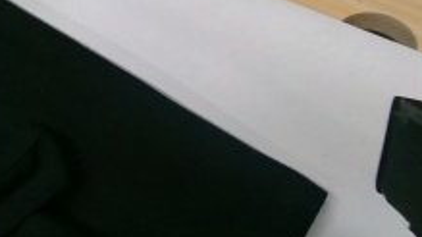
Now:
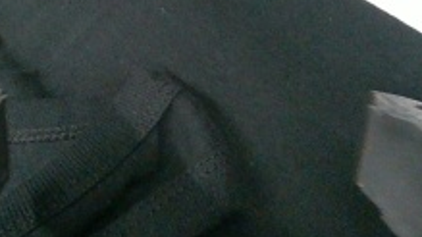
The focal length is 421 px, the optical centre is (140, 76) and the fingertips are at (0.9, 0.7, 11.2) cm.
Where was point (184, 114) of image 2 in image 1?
[46, 142]
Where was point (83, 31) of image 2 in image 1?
out of view
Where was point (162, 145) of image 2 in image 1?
[34, 158]
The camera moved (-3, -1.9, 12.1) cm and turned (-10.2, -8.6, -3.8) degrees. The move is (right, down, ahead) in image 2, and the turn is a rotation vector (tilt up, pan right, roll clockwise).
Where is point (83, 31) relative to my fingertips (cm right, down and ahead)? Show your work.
In image 1: out of view, so can't triangulate
Depth by eye ≈ 15.8 cm
Right of the camera = (x − centre x) × depth / focal length = (83 − 140) × 15.8 / 421 = -2.1 cm
Down from the camera = (y − centre y) × depth / focal length = (31 − 76) × 15.8 / 421 = -1.7 cm
From the fingertips = (right, down, depth) − fingertips = (-2.1, -1.7, 15.8) − (0.9, 0.7, 11.2) = (-3.0, -2.4, 4.6) cm
Is that point where the fingertips would close? no
